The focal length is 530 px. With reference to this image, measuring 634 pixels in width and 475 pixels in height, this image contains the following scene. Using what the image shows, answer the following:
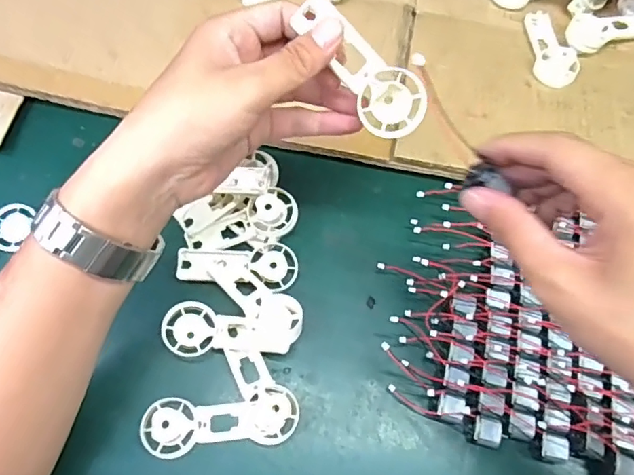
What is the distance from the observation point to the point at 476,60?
0.520 meters

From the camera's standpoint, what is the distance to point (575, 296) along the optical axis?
0.230m

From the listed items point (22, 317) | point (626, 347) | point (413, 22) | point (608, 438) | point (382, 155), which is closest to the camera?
point (626, 347)

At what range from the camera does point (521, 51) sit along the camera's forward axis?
527 mm

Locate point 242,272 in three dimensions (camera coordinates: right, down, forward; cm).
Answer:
(-5.8, 2.7, 41.2)

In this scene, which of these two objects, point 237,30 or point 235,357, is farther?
point 235,357

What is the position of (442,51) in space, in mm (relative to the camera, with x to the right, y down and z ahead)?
(125, -184, 523)

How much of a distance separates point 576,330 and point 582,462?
0.219m

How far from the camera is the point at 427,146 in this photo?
0.445 m

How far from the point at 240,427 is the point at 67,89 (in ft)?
1.081

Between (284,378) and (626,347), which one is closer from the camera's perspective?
(626,347)

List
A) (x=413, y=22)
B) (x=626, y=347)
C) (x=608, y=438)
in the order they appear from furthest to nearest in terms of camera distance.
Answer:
(x=413, y=22), (x=608, y=438), (x=626, y=347)

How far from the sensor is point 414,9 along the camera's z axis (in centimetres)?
54.7

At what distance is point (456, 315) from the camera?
40.8 centimetres

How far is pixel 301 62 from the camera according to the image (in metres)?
0.283

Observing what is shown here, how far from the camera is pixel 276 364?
406mm

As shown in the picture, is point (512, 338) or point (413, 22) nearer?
point (512, 338)

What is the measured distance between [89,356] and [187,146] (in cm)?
14.0

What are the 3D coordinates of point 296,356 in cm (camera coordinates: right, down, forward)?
(-1.5, 9.2, 41.1)

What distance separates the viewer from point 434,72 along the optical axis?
506 millimetres

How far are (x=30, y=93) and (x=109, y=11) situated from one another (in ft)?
0.361

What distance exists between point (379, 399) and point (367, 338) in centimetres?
4.7

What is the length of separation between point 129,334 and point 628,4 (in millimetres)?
598
